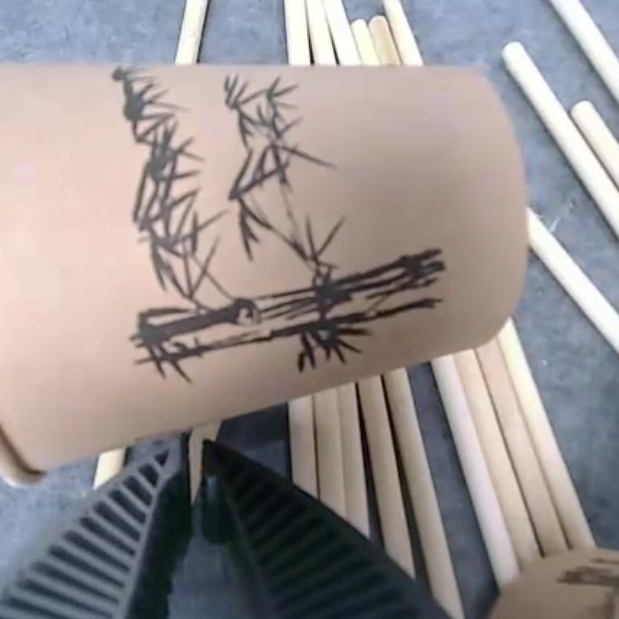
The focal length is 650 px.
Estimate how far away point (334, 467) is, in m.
0.152
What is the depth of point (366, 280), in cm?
8.5
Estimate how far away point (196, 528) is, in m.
0.143
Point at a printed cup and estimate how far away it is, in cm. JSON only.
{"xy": [215, 245], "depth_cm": 7.9}
